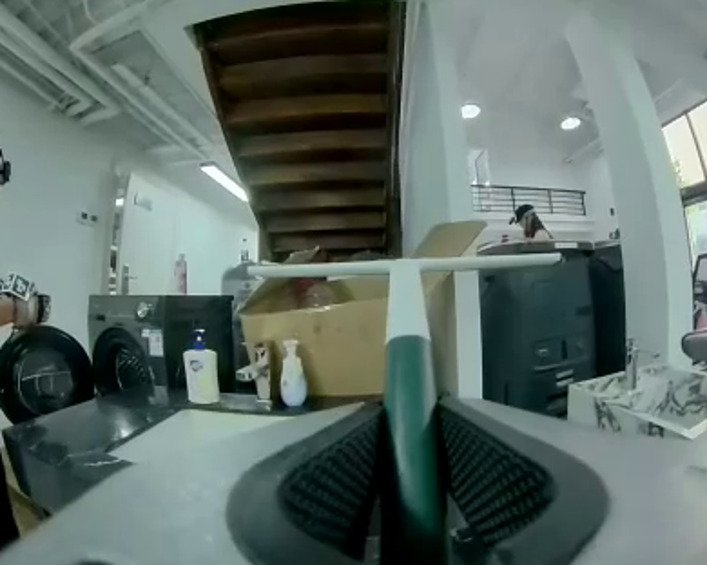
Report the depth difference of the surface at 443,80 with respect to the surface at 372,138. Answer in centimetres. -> around -90.4 cm
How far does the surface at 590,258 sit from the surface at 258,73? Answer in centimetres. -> around 225.2 cm
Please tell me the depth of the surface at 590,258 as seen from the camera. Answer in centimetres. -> around 103.2 cm
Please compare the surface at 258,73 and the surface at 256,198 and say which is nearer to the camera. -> the surface at 258,73
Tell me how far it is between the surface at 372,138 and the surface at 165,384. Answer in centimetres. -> around 194.5 cm
